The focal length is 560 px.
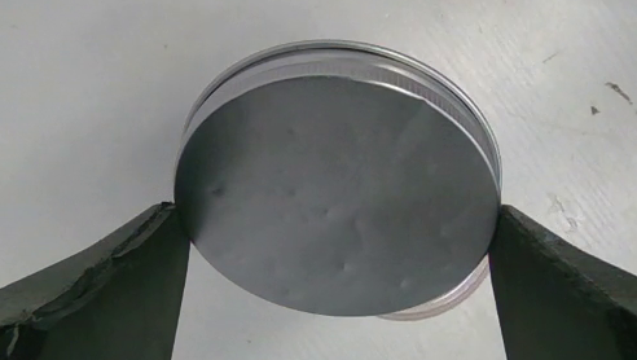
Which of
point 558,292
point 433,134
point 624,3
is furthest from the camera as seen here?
point 624,3

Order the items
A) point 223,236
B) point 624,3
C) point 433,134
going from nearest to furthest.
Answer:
point 433,134 < point 223,236 < point 624,3

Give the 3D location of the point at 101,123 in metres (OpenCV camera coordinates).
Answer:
(-0.111, -0.029, 0.292)

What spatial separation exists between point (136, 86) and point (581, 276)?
0.248m

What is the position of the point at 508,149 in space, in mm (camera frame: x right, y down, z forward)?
(99, -16, 289)

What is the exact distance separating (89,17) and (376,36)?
14.5cm

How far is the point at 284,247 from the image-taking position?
14.4cm

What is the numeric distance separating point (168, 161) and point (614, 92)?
23.5 centimetres

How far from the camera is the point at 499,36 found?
0.925ft

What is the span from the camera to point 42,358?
8.0 cm

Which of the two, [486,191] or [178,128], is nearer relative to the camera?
[486,191]

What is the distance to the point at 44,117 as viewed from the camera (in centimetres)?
29.2

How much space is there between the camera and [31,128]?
29.3 cm

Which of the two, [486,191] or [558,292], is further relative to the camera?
[486,191]

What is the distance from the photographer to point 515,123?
0.287m

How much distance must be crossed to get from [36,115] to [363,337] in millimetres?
205

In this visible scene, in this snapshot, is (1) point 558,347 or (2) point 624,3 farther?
(2) point 624,3

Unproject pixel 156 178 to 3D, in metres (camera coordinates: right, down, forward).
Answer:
(-0.083, -0.001, 0.295)

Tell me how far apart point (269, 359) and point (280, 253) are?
0.588ft

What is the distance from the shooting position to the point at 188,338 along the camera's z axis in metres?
0.306

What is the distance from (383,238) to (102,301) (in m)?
0.067

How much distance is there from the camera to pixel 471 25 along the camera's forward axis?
28.2 centimetres

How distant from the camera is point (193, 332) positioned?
0.305 metres
